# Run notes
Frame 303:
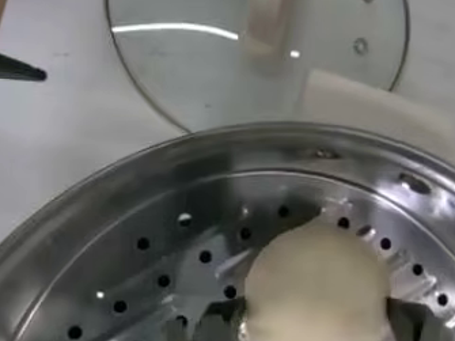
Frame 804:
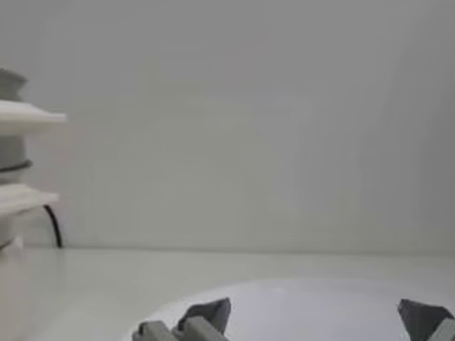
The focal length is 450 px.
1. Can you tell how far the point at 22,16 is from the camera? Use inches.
26.8 inches
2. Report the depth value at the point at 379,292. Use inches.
17.5 inches
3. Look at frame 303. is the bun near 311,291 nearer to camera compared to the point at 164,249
yes
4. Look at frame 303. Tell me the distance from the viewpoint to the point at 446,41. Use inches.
16.8 inches
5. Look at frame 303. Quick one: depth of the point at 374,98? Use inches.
8.0 inches
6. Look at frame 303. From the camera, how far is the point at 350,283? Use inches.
8.3 inches
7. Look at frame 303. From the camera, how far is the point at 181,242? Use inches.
9.8 inches
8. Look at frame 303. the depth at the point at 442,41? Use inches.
16.8 inches
